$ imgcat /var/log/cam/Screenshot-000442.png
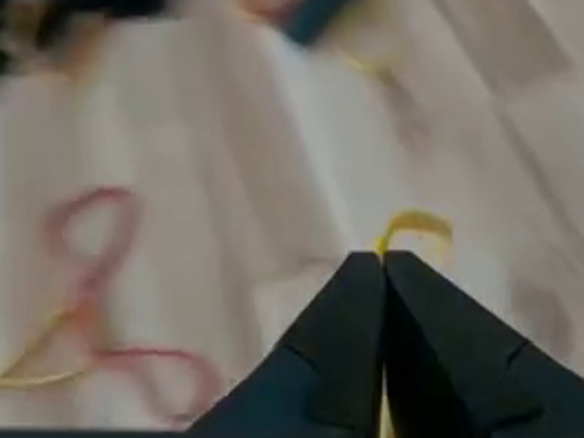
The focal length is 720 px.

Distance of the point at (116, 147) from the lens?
37.0 cm

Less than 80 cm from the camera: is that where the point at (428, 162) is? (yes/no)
Yes

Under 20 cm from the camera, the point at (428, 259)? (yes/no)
No

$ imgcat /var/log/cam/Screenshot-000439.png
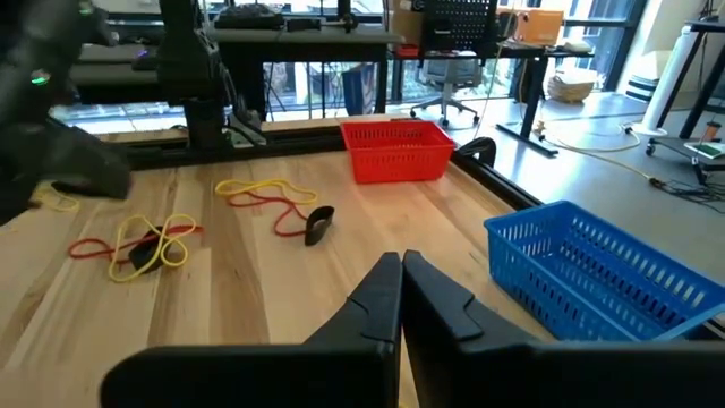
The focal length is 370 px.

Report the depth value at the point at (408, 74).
353.5 cm

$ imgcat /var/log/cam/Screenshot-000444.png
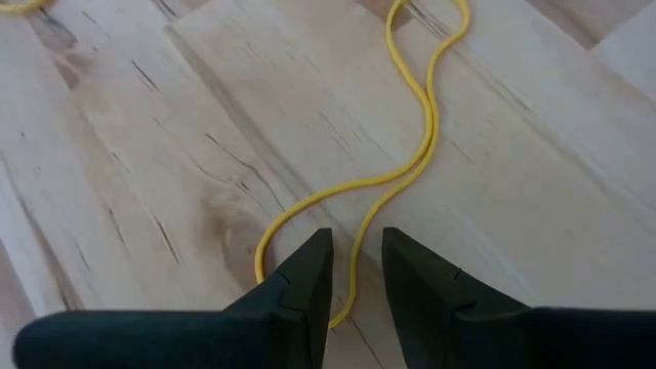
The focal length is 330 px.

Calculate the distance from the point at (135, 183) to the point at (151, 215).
1.3 cm

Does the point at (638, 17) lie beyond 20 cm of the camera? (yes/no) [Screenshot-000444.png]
No

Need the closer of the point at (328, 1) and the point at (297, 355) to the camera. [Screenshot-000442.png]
The point at (297, 355)

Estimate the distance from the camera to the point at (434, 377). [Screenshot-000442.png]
7.3 cm

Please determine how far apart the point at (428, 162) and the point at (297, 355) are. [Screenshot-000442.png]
25.6 cm

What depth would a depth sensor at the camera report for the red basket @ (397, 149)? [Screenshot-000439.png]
49.0 cm

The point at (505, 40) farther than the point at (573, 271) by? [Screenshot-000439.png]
211.9 cm

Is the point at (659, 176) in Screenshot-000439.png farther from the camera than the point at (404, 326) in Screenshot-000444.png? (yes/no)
Yes

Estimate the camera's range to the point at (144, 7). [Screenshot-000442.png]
21.3 cm

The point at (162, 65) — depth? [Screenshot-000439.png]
47.2 cm

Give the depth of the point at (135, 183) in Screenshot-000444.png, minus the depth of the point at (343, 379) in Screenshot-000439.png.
8.0 cm

